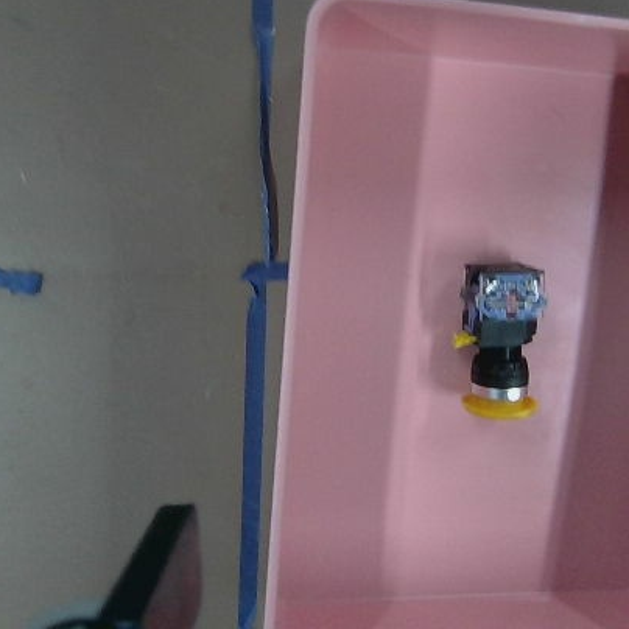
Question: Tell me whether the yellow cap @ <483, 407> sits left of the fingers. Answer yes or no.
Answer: No

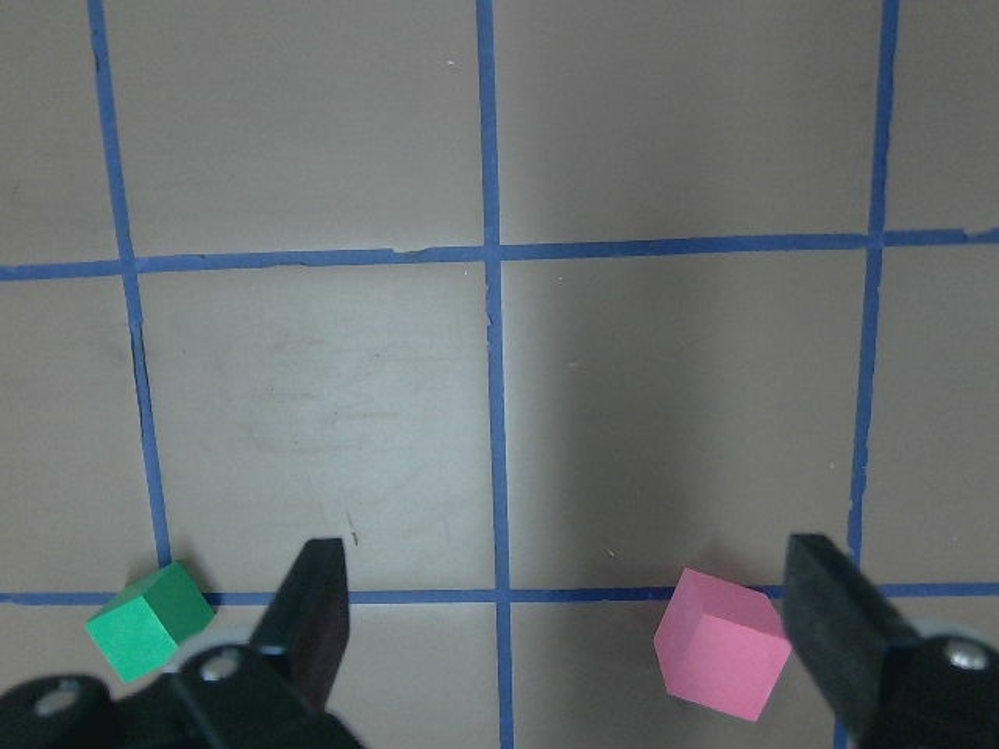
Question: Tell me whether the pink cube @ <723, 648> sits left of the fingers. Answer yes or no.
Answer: No

